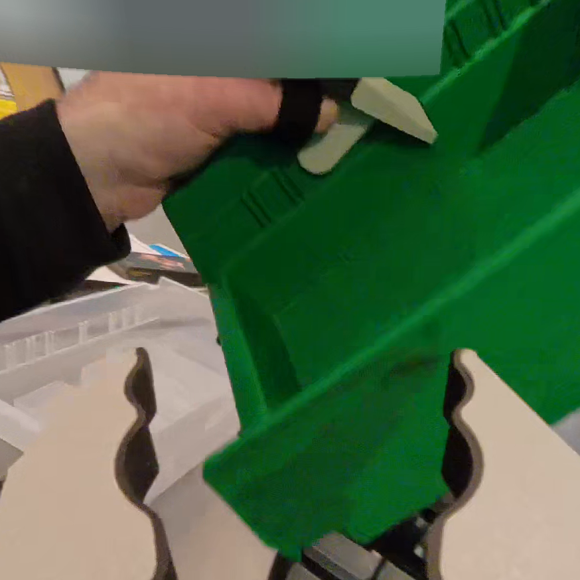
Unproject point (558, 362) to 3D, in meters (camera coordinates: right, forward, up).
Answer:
(0.087, 0.170, -0.025)

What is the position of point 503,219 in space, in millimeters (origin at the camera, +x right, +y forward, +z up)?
(116, 300, 33)

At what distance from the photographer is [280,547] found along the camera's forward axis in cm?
18.4

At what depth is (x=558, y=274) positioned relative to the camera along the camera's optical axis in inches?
5.89

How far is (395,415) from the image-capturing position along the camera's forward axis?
0.533ft

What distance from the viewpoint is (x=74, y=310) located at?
58.9 cm

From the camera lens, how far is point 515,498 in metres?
0.08

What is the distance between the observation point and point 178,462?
467mm

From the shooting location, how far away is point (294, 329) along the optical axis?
33.7cm

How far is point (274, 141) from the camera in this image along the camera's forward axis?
0.32 meters

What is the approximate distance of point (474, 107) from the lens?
0.34m
